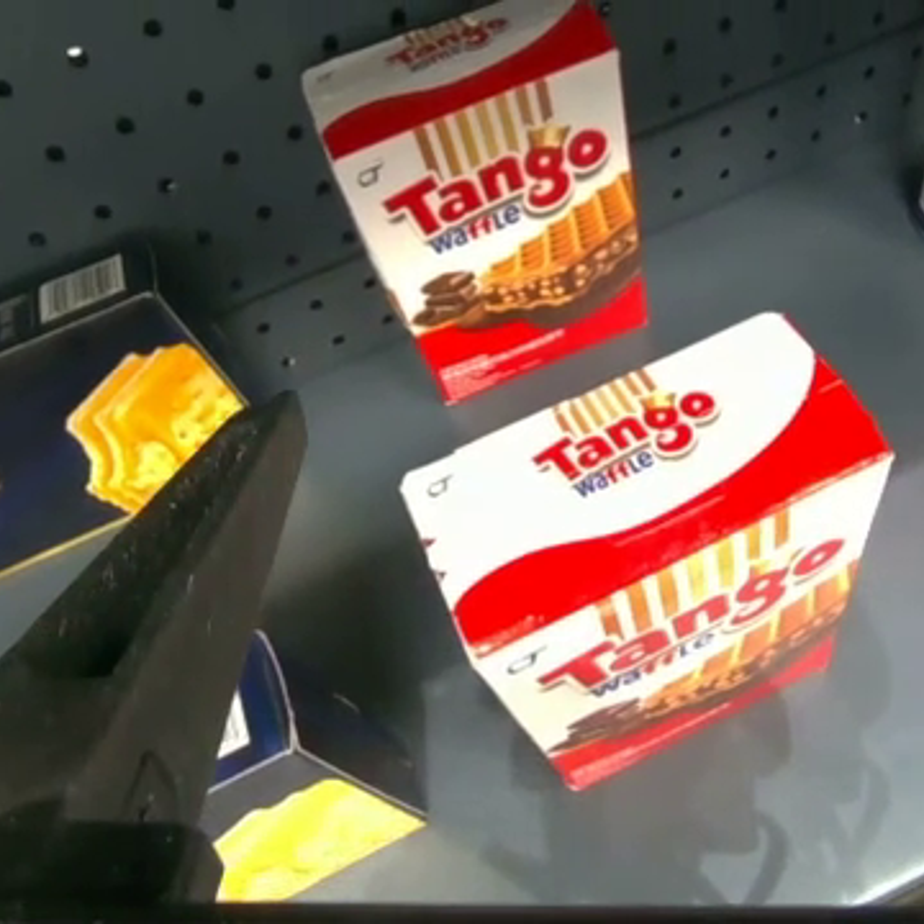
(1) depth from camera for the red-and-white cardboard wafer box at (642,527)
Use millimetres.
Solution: 174 millimetres
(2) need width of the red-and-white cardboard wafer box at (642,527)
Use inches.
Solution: 3.8 inches
